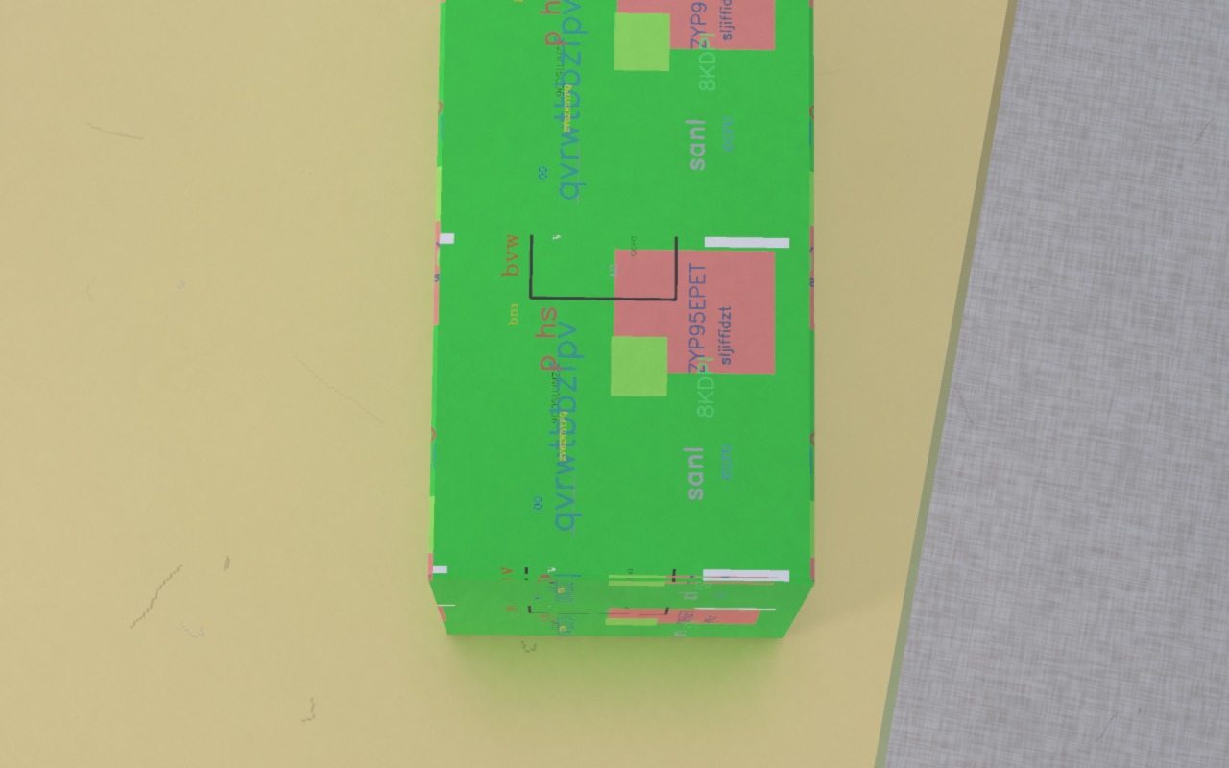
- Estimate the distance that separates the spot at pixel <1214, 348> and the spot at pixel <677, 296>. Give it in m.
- 0.949 m
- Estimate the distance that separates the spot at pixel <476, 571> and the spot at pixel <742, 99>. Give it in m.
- 0.090 m
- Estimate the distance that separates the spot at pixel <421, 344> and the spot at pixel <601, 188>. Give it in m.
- 0.087 m
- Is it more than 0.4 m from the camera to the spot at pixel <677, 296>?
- yes
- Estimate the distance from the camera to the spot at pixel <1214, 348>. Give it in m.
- 1.429 m
